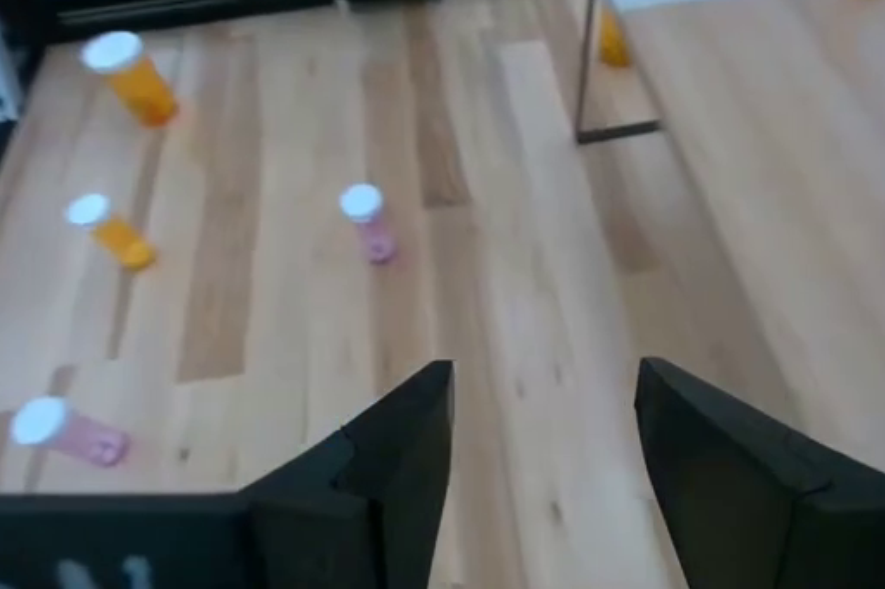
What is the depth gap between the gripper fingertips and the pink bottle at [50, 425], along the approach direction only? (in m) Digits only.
0.158
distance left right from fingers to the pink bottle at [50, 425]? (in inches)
left by 10.0
